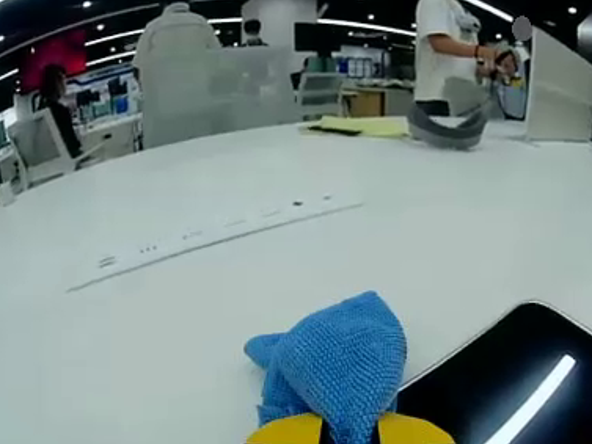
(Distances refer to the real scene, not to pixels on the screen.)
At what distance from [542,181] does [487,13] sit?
6.144 meters

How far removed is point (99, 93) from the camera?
206.11 inches

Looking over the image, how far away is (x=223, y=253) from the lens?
267 millimetres

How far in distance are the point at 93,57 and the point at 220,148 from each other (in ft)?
21.772

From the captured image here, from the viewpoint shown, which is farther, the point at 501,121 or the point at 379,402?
the point at 501,121

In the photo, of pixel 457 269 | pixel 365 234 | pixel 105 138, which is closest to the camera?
pixel 457 269

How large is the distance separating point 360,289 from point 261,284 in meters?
0.067

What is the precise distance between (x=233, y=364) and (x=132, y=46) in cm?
685.3

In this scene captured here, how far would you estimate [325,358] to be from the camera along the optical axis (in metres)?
0.114

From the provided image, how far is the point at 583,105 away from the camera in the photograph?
0.910 m

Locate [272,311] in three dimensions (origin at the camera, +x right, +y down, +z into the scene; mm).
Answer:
(-15, 54, 197)

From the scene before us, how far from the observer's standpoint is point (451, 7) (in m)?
1.178

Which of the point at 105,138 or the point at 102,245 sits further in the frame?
the point at 105,138

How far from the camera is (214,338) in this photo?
0.178 metres

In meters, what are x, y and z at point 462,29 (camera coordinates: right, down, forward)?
(0.723, -0.935, 1.221)

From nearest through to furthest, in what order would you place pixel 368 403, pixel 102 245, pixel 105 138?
1. pixel 368 403
2. pixel 102 245
3. pixel 105 138

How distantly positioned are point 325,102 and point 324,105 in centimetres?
3.7

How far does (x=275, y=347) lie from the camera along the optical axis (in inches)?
5.24

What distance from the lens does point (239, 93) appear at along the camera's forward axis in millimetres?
905

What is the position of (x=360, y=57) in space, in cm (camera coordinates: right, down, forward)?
(104.2, -297.2, 535.2)

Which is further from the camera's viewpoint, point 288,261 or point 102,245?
point 102,245

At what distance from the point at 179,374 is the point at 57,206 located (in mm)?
479

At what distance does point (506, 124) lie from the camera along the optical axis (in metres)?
1.085
